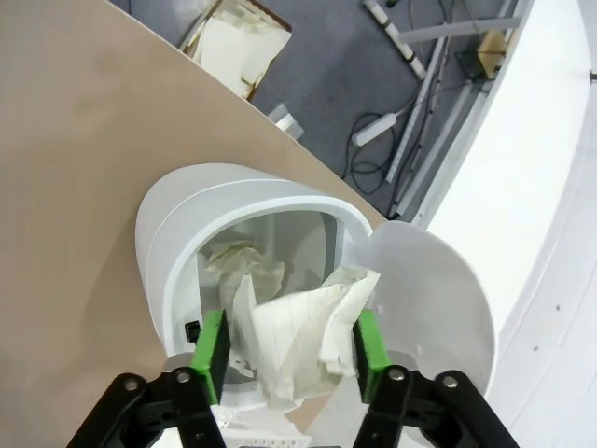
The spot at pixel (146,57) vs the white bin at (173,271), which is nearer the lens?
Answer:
Checking the spot at pixel (146,57) against the white bin at (173,271), the one with less depth is the white bin at (173,271).
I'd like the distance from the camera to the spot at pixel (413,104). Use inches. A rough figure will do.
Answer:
The distance between the lens and the spot at pixel (413,104) is 62 inches.
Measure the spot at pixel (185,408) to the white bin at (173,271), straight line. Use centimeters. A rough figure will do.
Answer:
Going straight from the spot at pixel (185,408) to the white bin at (173,271) covers 7 centimeters.
